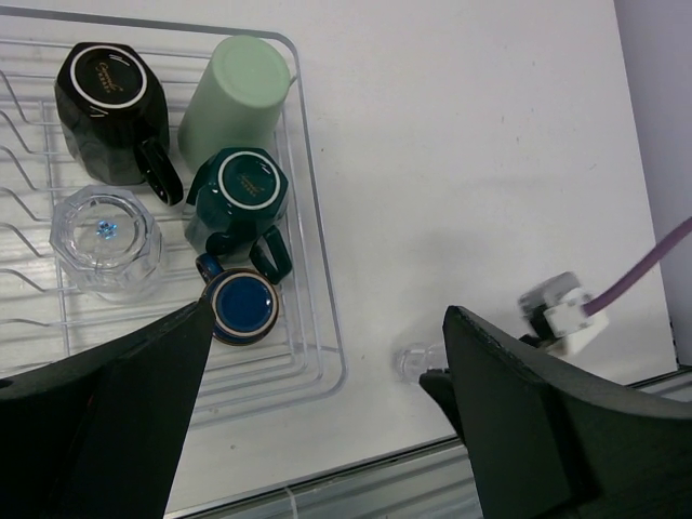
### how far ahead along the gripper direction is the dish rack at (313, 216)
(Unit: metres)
0.259 metres.

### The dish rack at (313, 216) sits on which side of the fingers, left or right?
Left.

